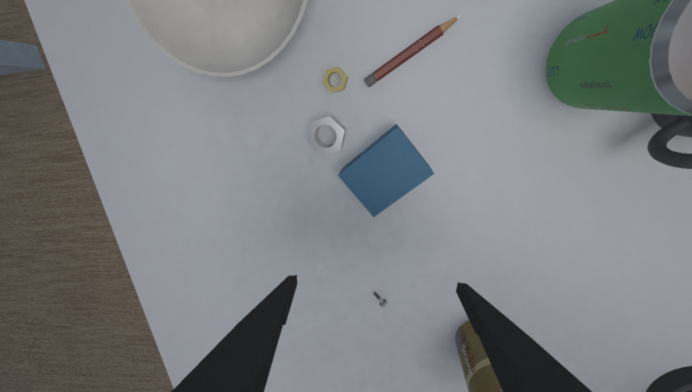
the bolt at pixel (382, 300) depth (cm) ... 32.9
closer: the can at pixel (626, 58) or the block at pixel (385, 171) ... can
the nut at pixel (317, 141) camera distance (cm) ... 27.5
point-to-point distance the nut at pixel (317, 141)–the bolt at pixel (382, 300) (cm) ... 19.0
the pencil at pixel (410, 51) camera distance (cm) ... 24.3
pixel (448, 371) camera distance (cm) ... 35.6
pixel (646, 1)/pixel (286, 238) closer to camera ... pixel (646, 1)
